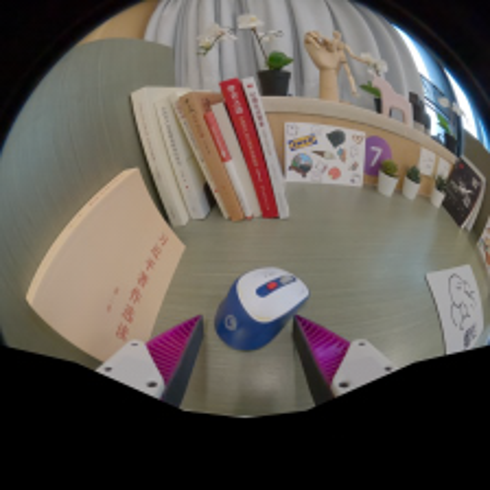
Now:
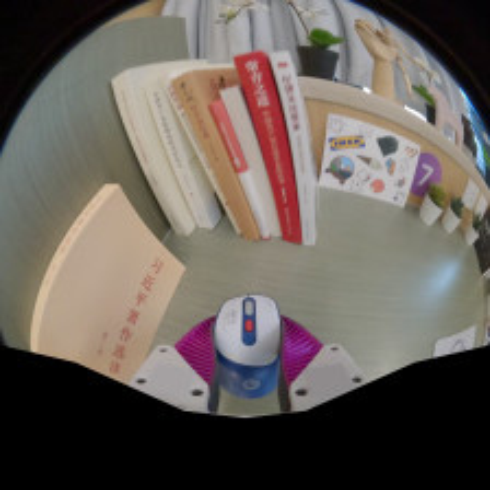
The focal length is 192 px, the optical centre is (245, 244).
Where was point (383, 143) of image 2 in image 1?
[332, 136]
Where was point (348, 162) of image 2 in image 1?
[306, 158]
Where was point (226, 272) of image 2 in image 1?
[221, 244]
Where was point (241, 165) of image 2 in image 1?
[226, 156]
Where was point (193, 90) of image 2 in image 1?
[194, 104]
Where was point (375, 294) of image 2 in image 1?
[349, 242]
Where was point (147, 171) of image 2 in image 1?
[153, 168]
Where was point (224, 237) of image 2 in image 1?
[215, 222]
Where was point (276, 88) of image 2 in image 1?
[247, 101]
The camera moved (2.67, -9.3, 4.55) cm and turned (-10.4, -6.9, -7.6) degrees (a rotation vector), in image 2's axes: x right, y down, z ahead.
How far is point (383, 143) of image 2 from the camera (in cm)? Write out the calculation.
In image 1: (332, 136)
Lens distortion: too large to triangulate
Depth by eye ≈ 24.0 cm
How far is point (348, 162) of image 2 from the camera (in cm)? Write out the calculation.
In image 1: (306, 158)
Lens distortion: too large to triangulate
Depth by eye ≈ 29.5 cm
